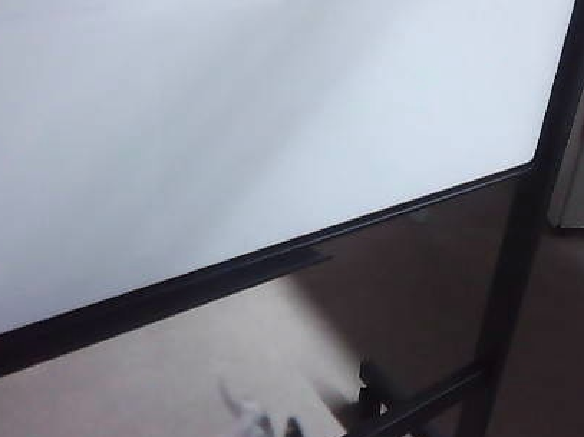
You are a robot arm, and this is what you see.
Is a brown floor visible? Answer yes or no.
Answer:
Yes.
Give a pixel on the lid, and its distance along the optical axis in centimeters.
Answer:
This photo doesn't show any lid.
